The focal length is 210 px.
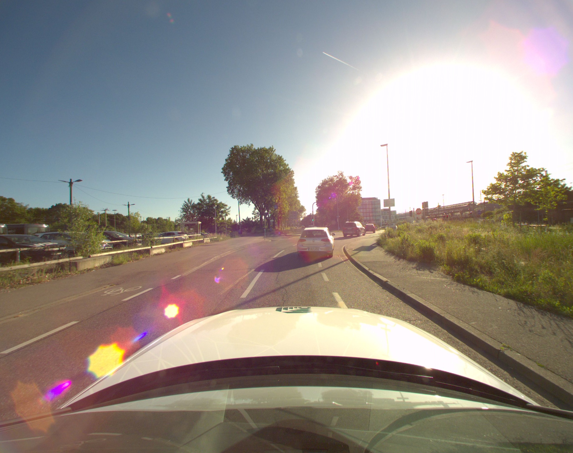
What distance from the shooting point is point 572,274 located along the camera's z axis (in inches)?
151

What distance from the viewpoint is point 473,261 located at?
6.80 meters

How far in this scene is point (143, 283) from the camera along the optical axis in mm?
6650

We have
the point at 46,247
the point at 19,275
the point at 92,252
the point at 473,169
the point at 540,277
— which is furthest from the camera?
the point at 473,169

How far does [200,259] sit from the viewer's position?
1056 centimetres

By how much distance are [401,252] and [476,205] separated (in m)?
25.0

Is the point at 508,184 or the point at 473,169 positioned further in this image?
the point at 473,169

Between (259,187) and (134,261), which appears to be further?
(259,187)

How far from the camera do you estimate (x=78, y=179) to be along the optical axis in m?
27.5

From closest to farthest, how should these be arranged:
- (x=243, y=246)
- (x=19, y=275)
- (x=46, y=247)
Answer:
(x=19, y=275) < (x=46, y=247) < (x=243, y=246)

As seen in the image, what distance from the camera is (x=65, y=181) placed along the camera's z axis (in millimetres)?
27509

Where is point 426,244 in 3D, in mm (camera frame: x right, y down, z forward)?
(5196, 742, 8220)

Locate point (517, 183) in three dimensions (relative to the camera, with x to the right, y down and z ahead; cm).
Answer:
(1747, -320, 1647)

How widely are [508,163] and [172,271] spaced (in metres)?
25.0

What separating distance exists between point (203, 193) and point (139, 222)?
1875 cm

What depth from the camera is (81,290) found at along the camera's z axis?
19.6 feet

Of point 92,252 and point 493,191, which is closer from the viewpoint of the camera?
point 92,252

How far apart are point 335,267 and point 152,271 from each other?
23.0 ft

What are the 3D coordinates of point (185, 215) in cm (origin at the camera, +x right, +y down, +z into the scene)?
(-1528, -139, 3109)

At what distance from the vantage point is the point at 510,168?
57.5 ft

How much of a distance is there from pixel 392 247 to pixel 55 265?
1392 cm

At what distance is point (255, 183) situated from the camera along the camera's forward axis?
4963cm

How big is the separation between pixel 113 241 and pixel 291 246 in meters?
11.6
